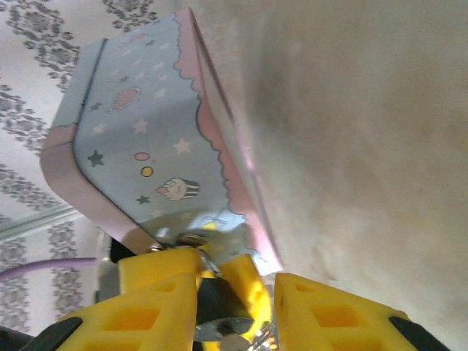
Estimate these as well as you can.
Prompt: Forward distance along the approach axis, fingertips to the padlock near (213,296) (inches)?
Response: Roughly 0.9in.

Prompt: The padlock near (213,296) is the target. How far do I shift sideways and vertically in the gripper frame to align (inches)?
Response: Left 0.4in; down 1.2in.

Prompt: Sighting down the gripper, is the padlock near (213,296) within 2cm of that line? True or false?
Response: False.

